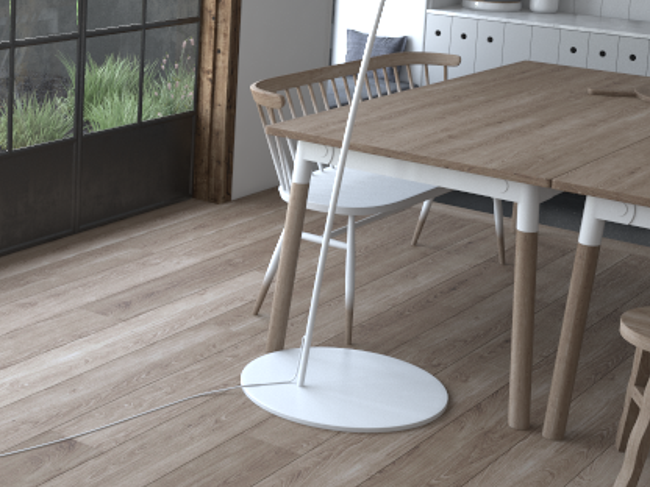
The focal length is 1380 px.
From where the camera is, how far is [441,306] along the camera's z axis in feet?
17.1

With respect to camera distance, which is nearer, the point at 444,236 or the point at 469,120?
the point at 469,120

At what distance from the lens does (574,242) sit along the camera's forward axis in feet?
20.2

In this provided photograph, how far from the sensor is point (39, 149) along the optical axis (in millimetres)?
5389

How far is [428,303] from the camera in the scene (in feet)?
17.1

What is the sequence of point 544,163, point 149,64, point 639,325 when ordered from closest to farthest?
1. point 639,325
2. point 544,163
3. point 149,64

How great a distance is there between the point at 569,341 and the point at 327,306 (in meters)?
1.22

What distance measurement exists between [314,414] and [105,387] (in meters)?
0.63

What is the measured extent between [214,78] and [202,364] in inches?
82.0

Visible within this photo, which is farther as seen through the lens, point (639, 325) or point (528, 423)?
point (528, 423)

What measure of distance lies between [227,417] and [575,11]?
455 cm

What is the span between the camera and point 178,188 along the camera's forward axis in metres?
6.28

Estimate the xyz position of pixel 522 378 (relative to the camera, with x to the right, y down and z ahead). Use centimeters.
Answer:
(55, 37, 417)

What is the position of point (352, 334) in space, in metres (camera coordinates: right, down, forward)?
(0.09, 0.30, 4.84)

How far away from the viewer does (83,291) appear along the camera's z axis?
5.03 meters

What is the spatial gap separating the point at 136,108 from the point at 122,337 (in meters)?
1.56

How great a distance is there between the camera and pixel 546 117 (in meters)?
4.83

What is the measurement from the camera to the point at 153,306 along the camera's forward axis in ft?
16.2

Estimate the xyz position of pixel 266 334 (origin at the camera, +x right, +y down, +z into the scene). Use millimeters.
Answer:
(-199, 304, 4763)

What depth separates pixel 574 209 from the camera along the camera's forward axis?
23.9 feet

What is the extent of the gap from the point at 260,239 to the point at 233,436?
195 centimetres

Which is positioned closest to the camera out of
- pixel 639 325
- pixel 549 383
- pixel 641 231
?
pixel 639 325

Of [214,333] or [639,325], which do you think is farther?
[214,333]
